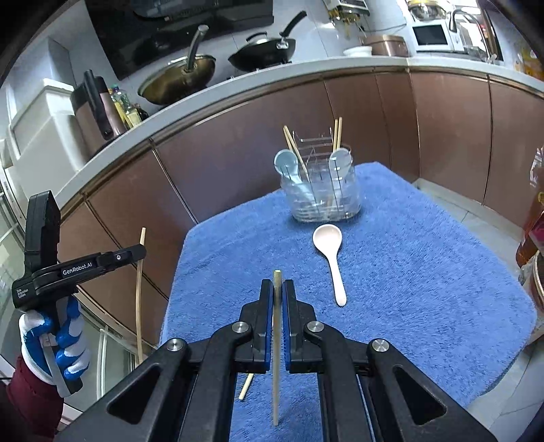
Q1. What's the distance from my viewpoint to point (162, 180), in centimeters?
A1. ~50.1 cm

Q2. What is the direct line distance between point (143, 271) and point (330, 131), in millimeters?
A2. ~797 mm

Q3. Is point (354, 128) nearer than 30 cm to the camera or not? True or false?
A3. False

